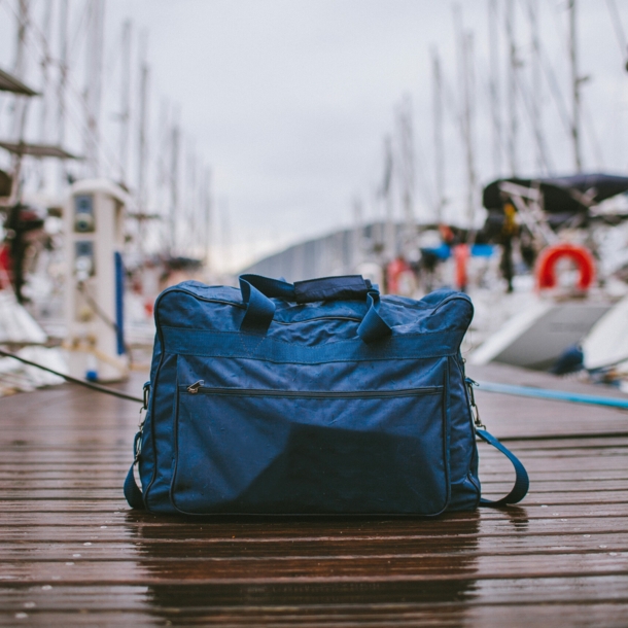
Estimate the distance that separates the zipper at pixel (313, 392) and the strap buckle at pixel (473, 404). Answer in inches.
About 10.1 in
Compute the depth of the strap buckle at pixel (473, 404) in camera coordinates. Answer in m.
About 1.209 m
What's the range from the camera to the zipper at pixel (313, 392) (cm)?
About 114.2 cm
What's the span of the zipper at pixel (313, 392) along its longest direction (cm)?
About 37.1 cm
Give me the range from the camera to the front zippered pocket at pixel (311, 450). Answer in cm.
About 112.9 cm
